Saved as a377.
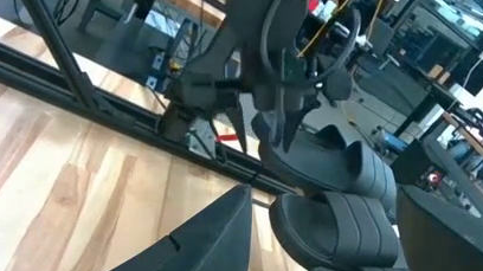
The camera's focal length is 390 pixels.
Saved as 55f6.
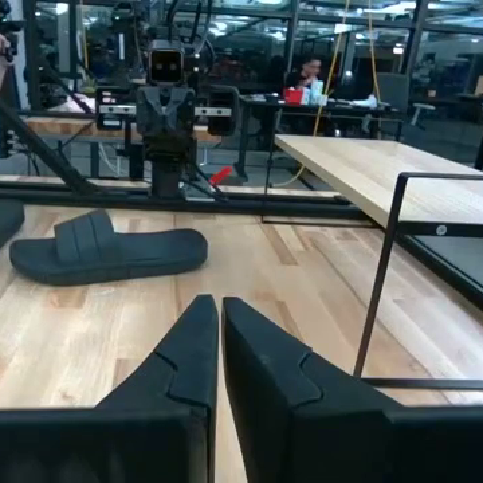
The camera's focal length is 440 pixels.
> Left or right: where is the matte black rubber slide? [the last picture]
Left
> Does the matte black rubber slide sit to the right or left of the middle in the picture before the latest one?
Right
